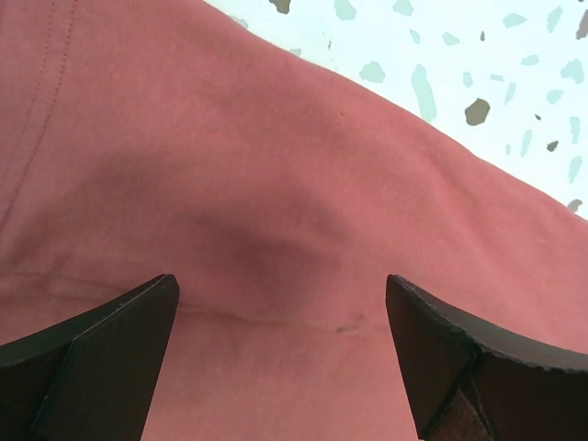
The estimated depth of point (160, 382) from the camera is 168 mm.
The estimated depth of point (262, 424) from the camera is 189 mm.
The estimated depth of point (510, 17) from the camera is 207 mm.
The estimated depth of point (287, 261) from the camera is 181 mm.
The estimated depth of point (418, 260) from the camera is 208 mm.
